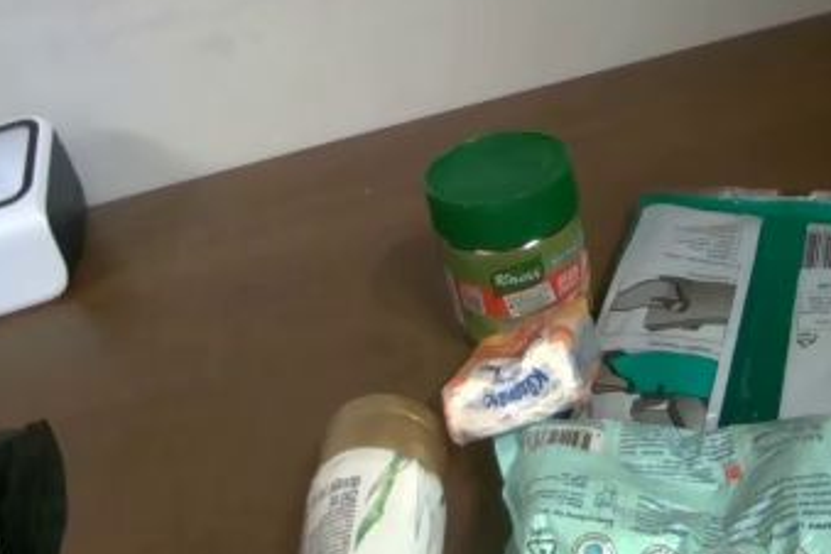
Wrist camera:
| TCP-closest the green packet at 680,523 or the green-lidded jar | the green packet |
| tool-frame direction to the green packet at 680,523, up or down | down |
